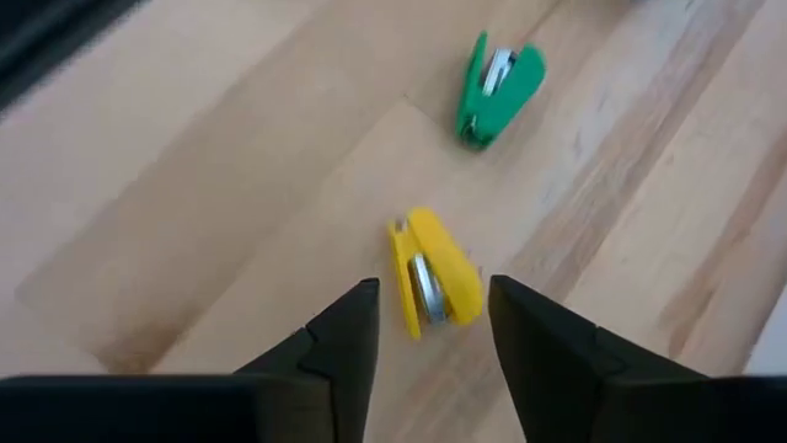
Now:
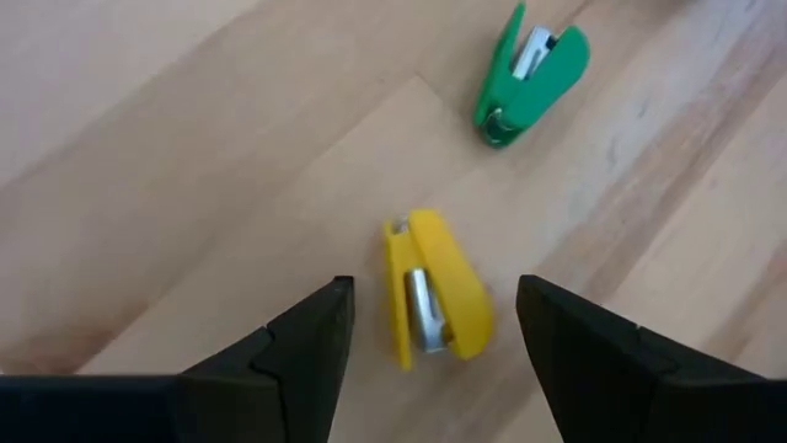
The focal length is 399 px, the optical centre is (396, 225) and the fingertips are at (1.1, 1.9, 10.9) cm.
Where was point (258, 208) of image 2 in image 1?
[287, 221]
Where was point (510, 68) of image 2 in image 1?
[480, 85]
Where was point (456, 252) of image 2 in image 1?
[450, 243]
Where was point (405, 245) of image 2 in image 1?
[406, 239]
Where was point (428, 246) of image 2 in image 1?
[425, 240]
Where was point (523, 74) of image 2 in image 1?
[490, 90]
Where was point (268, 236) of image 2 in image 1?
[298, 242]
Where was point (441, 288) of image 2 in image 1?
[439, 273]
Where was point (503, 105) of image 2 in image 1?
[476, 117]
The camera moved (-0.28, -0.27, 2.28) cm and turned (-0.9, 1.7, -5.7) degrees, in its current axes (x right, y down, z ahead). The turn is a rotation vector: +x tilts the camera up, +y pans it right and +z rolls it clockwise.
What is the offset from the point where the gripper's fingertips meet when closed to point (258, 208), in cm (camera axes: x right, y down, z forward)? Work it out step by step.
Same point in image 1: (287, 221)
Lens distortion: small, but the parallax is too slight for a reliable depth
Estimated depth ~ 10.3 cm
Right of the camera = (x - centre x) * depth / focal length = (258 - 396) * 10.3 / 399 = -3.6 cm
Down from the camera = (y - centre y) * depth / focal length = (208 - 225) * 10.3 / 399 = -0.4 cm
Offset = (right, down, depth) - fingertips = (-3.6, -0.4, 10.3) - (1.1, 1.9, 10.9) = (-4.7, -2.3, -0.6) cm
Is that point where the fingertips would close? no
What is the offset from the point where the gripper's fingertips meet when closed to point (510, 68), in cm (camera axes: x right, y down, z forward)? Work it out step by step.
Same point in image 1: (480, 85)
Lens distortion: small
With the camera's turn undone = (480, 85) rotated by (0.9, -1.7, 5.7) degrees = (482, 87)
Shift in x = 482 - 510 = -28 px
Pixels from centre = 482 - 396 = 86 px
Depth = (focal length * move right - pixels from centre * move ahead) / shift = (399 * (-0.28) - 86 * 2.28) / (-28) = (-111.72 - 196.08) / (-28) = -307.8 / (-28) = 11.0 cm
Right of the camera = (x - centre x) * depth / focal length = (510 - 396) * 11.0 / 399 = 3.1 cm
Down from the camera = (y - centre y) * depth / focal length = (68 - 225) * 11.0 / 399 = -4.3 cm
Offset = (right, down, depth) - fingertips = (3.1, -4.3, 11.0) - (1.1, 1.9, 10.9) = (2.0, -6.2, 0.1) cm
Is that point where the fingertips would close? no
